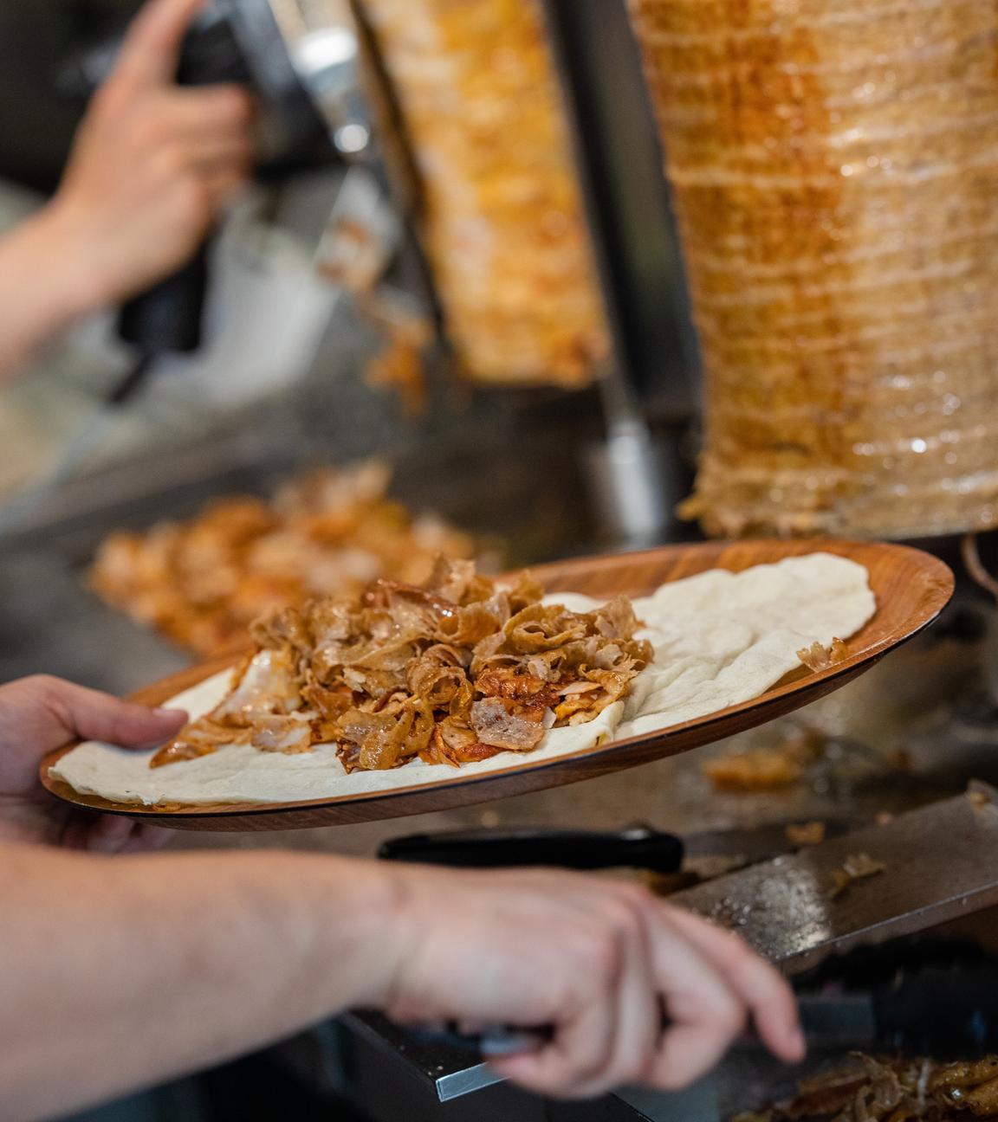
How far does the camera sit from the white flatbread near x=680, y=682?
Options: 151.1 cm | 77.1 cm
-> 77.1 cm
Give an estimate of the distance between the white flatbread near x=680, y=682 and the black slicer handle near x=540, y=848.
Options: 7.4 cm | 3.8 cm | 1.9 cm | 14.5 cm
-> 14.5 cm
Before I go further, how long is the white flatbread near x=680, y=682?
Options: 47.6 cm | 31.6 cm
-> 31.6 cm
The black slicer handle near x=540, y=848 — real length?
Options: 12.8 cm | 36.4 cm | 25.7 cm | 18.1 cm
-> 12.8 cm
